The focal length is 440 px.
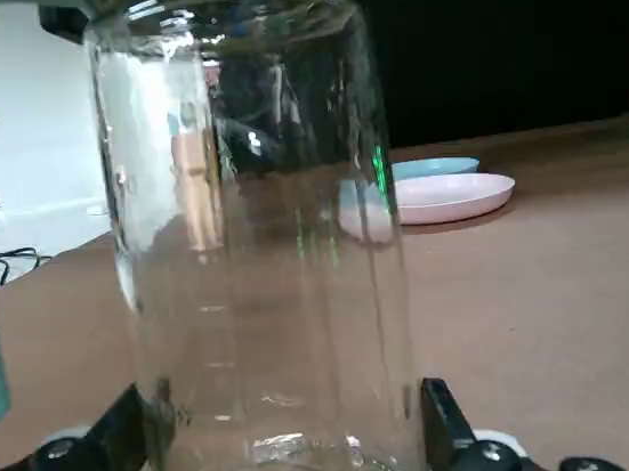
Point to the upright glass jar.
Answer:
(252, 224)

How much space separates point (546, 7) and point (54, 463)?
133.1 centimetres

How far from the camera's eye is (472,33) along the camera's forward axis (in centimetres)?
111.8

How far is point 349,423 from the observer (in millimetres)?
117

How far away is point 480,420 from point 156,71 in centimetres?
16.7

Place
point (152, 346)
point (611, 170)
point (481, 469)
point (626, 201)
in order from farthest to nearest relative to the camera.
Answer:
1. point (611, 170)
2. point (626, 201)
3. point (152, 346)
4. point (481, 469)

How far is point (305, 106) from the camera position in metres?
0.108

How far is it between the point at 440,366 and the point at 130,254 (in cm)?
16.1

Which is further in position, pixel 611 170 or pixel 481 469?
pixel 611 170

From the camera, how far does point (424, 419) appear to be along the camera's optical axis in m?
0.129

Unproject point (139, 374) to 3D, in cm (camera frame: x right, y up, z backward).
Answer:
(-4.8, -3.8, -12.1)

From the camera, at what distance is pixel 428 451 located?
124mm

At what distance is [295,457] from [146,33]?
107 mm

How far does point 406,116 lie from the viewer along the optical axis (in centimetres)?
119.0

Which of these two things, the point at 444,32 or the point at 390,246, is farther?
the point at 444,32

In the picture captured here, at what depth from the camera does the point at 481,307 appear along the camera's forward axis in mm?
265

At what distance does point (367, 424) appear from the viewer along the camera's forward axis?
119 millimetres

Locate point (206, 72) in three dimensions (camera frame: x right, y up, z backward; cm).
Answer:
(-2.5, 3.7, -10.0)
